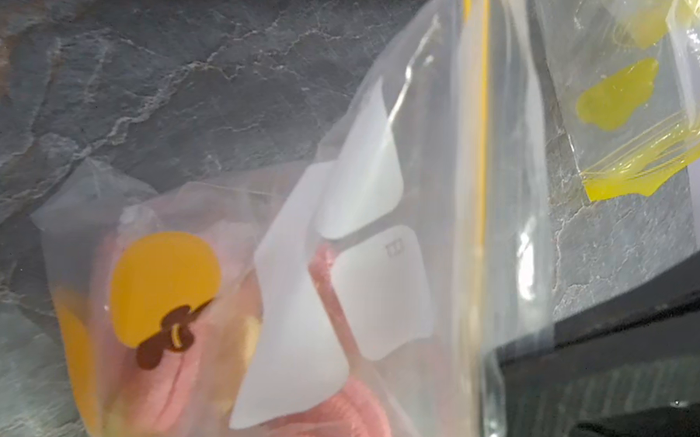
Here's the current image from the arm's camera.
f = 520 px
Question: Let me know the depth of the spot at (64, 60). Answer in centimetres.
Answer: 20.8

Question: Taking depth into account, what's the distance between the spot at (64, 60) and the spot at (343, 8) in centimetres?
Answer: 12.4

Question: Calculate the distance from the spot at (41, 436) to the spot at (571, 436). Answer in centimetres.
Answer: 17.9

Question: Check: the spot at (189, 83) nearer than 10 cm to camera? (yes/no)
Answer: no

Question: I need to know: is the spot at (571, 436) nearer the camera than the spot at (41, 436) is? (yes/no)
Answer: yes

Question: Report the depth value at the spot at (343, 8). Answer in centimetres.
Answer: 27.8

